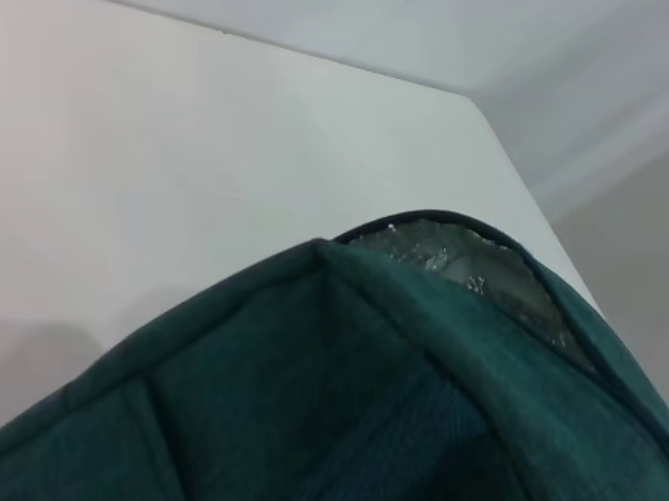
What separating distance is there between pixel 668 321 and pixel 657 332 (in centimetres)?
2.6

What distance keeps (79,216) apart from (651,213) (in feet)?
4.198

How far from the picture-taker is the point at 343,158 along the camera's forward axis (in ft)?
2.015

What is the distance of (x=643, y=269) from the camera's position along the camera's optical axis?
1539mm

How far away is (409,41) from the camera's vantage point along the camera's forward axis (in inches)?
27.61

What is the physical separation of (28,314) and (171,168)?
134mm

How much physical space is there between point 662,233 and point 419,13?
38.73 inches

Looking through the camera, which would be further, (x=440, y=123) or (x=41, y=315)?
(x=440, y=123)

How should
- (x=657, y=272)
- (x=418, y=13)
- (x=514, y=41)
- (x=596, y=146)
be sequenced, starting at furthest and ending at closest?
(x=657, y=272) > (x=596, y=146) > (x=514, y=41) > (x=418, y=13)

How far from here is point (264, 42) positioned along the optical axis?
0.606 m

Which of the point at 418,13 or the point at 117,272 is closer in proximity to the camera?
the point at 117,272

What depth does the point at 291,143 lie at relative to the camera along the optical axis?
1.879 ft

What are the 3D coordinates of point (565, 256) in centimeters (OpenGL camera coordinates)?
(21.3, -0.6, -86.2)

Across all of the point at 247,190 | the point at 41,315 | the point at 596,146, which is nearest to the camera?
the point at 41,315

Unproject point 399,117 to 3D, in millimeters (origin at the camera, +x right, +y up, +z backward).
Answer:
(49, 102, -718)

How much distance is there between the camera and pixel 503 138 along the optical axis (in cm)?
102.7

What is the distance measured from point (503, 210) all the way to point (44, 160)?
47.5 cm

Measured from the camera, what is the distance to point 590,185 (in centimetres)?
146.4

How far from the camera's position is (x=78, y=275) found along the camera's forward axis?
38.6 cm

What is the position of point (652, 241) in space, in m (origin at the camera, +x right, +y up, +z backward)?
(0.520, 0.015, -1.526)

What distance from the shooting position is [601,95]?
3.470ft

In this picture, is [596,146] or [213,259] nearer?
[213,259]

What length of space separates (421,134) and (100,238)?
38.0 cm
